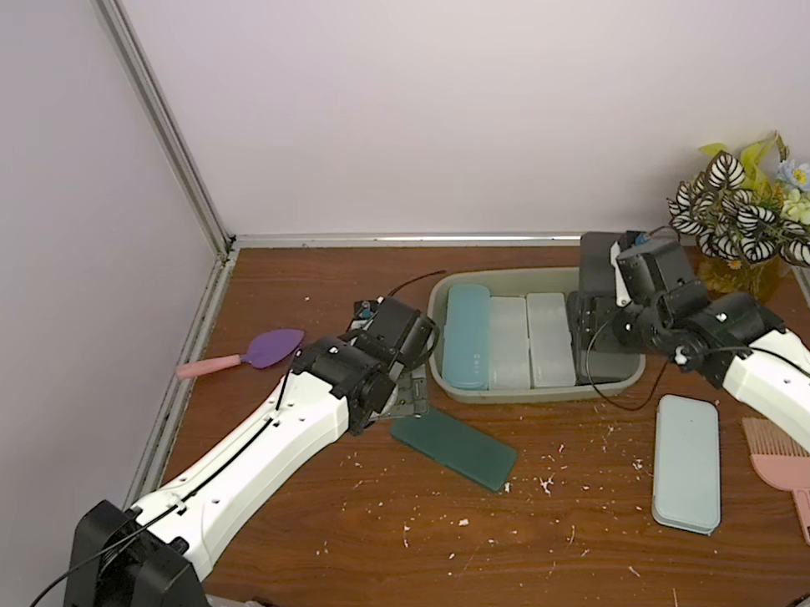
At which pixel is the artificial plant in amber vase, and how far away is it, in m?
(749, 214), 0.893 m
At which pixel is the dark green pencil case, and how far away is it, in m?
(468, 450), 0.935 m
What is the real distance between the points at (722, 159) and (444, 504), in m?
0.680
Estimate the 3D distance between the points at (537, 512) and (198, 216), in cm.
83.5
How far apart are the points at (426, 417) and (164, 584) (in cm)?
57.1
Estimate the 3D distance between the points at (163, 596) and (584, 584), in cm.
58.4
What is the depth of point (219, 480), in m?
0.463
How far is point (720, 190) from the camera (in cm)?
95.9
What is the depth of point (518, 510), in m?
0.889
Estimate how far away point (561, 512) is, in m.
0.884
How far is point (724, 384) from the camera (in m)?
0.553
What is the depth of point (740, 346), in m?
0.530
